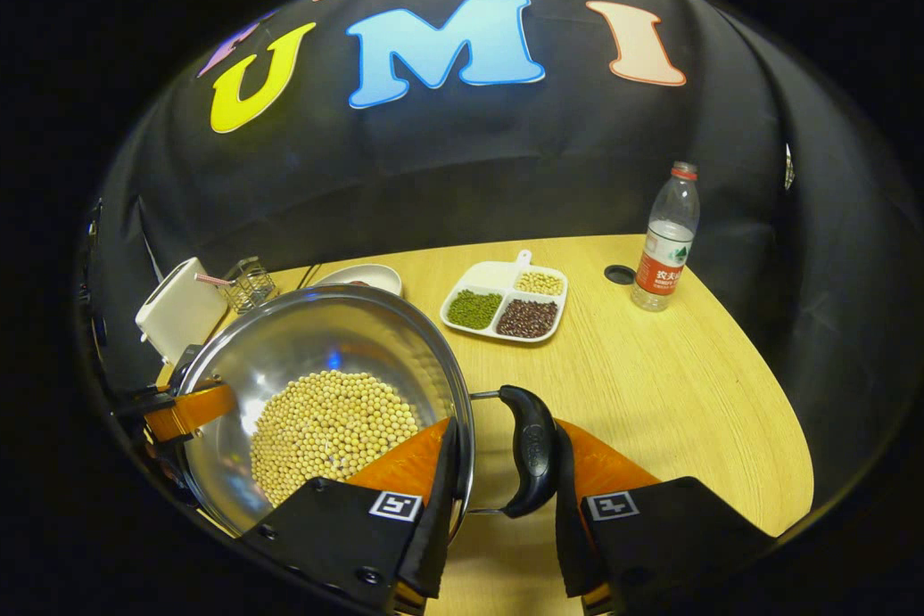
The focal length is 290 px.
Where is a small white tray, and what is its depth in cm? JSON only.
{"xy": [490, 278], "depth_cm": 44.4}
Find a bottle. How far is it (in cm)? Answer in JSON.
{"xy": [672, 225], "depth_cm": 29.0}
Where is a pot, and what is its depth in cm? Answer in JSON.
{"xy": [343, 327], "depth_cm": 22.0}
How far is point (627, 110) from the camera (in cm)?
39.4
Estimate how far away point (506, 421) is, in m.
0.267
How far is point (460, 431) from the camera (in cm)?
12.2
